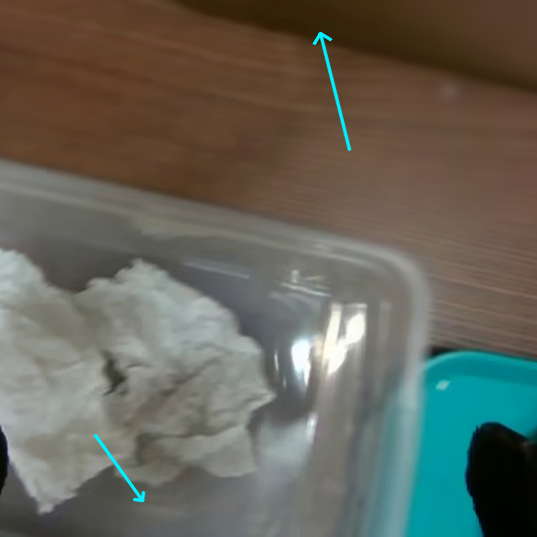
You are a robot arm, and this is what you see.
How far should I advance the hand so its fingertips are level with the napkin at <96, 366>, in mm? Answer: 113
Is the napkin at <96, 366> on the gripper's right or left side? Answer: left
